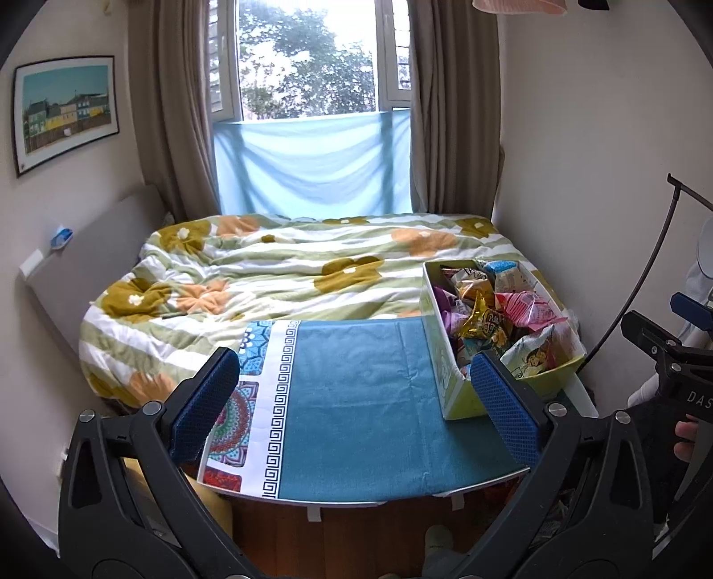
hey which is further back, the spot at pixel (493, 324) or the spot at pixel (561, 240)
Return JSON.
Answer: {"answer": "spot at pixel (561, 240)"}
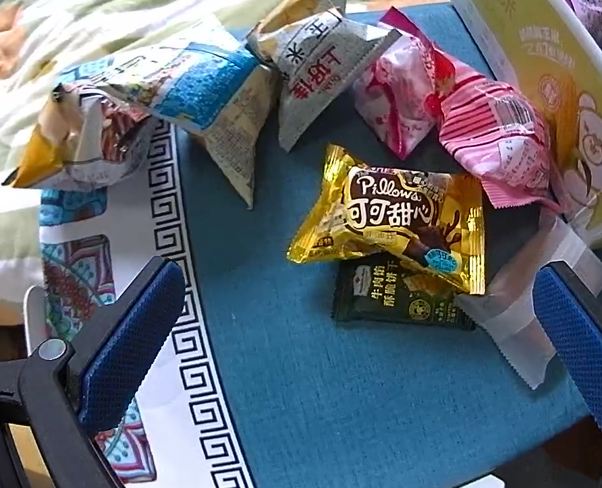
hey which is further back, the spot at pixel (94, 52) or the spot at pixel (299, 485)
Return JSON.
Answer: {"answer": "spot at pixel (94, 52)"}
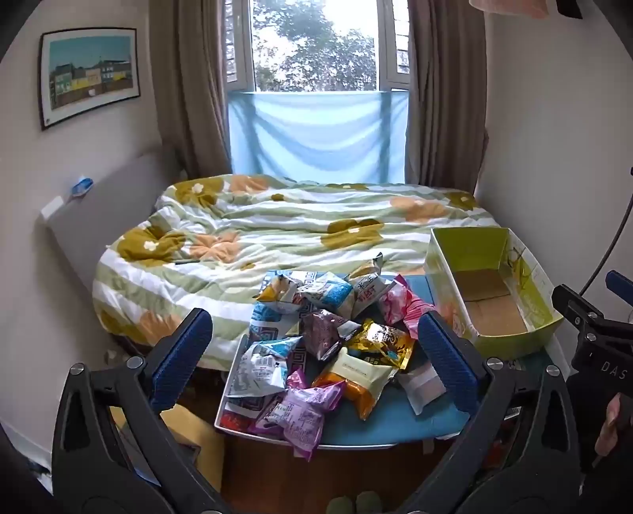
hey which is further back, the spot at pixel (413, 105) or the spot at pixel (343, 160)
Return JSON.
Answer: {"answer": "spot at pixel (343, 160)"}
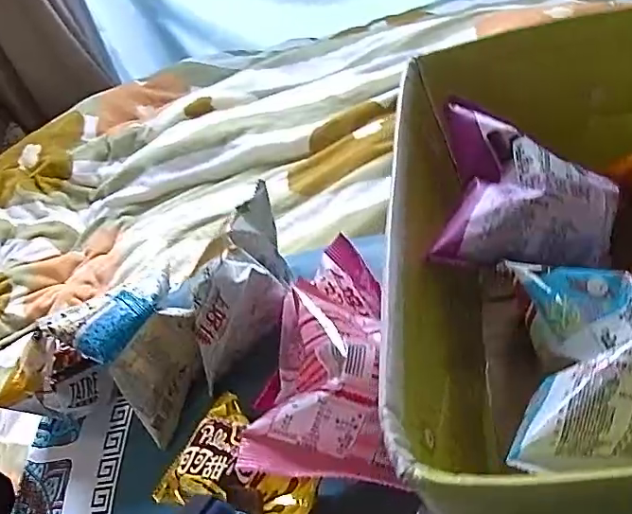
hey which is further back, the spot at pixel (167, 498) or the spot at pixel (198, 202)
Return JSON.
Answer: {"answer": "spot at pixel (198, 202)"}
